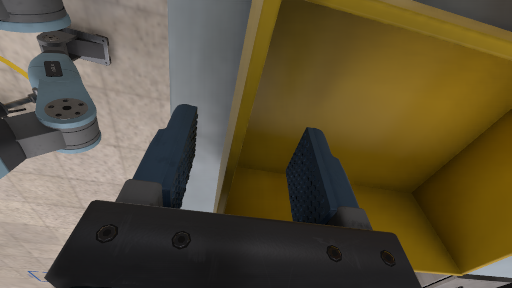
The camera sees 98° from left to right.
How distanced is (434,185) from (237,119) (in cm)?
22.2

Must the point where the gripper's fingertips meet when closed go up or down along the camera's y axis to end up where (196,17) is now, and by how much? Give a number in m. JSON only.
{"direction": "up", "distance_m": 0.069}

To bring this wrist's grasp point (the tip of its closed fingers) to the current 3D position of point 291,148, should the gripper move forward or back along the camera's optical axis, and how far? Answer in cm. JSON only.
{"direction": "forward", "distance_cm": 5.5}

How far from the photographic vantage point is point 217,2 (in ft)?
0.39

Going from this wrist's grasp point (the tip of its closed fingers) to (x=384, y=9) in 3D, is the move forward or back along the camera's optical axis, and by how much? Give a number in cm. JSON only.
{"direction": "back", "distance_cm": 8.0}

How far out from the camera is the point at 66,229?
206.5 centimetres

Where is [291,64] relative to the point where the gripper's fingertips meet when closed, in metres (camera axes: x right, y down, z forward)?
(0.027, -0.048, 0.007)

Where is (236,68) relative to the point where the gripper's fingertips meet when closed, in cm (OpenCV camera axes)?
(-0.7, -4.7, 1.2)

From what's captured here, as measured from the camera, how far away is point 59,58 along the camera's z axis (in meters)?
0.74

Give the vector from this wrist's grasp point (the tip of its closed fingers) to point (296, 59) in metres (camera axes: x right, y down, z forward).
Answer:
(0.030, -0.050, 0.005)

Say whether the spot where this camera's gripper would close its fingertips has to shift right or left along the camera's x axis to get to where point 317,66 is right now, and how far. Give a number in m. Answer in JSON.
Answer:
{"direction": "right", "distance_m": 0.043}

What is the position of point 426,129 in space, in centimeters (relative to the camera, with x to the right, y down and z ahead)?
(13.2, -1.1, 17.3)

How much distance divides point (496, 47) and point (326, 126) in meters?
0.11

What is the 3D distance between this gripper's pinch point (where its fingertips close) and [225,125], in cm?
4.9

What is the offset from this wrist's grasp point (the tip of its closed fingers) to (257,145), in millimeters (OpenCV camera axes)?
(6, 2, 52)

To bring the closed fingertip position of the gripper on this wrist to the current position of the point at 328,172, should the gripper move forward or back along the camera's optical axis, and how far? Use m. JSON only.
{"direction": "back", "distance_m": 0.032}

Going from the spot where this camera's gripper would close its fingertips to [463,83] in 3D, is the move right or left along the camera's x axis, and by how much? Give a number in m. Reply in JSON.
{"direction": "right", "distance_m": 0.142}

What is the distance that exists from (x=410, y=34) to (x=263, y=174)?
141 mm

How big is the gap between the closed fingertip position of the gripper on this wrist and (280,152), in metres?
0.06

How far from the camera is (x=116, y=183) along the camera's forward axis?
161.3cm
